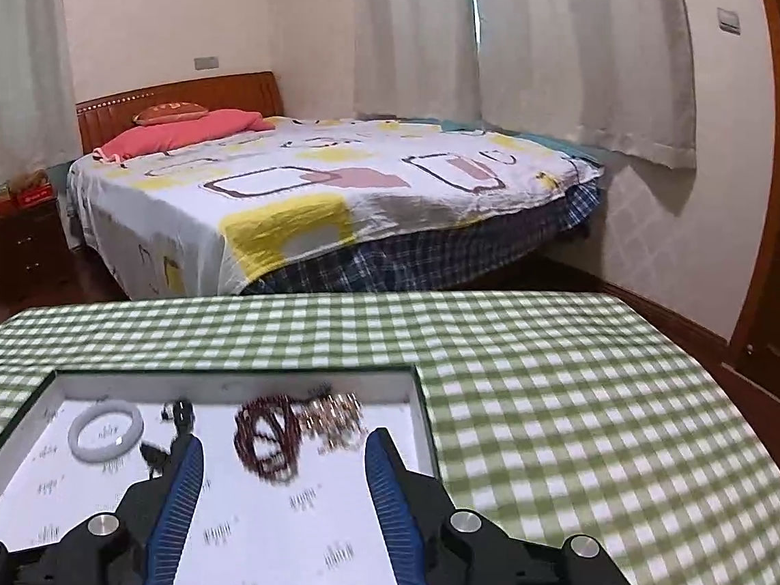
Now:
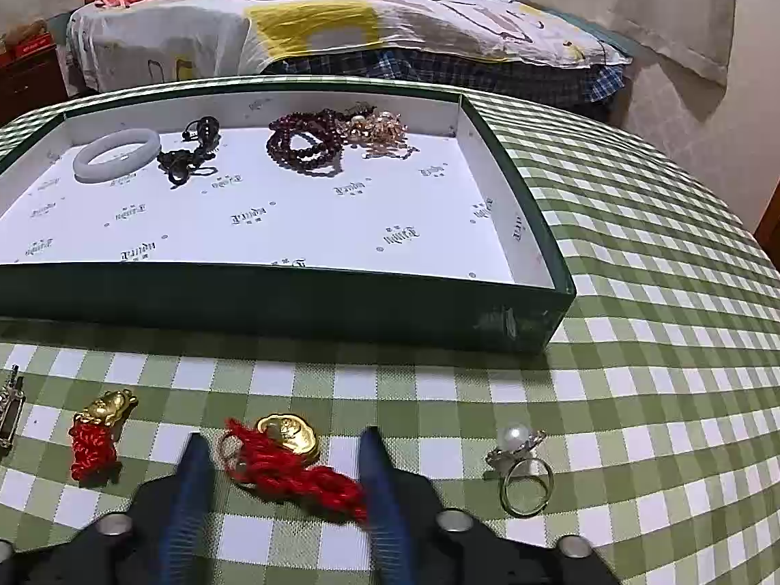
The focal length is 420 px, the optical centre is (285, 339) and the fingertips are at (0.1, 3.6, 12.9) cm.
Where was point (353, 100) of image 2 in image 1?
[312, 380]
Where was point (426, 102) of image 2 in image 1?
[380, 377]
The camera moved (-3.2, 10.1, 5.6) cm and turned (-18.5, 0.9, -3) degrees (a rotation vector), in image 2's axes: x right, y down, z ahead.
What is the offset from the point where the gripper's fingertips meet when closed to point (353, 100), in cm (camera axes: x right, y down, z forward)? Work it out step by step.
Same point in image 1: (312, 380)
Lens distortion: too large to triangulate
Depth by eye ~ 26.2 cm
Right of the camera ~ 4.8 cm
Down from the camera ~ -17.1 cm
Offset = (right, down, depth) - fingertips = (4.8, -17.1, 26.2) - (0.1, 3.6, 12.9) = (4.7, -20.7, 13.3) cm
Between the fingers? no
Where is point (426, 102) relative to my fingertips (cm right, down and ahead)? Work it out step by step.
Same point in image 1: (380, 377)
Lens distortion: too large to triangulate
Depth by eye ~ 25.3 cm
Right of the camera ~ 10.1 cm
Down from the camera ~ -17.0 cm
Offset = (right, down, depth) - fingertips = (10.1, -17.0, 25.3) - (0.1, 3.6, 12.9) = (10.0, -20.6, 12.4) cm
Between the fingers? no
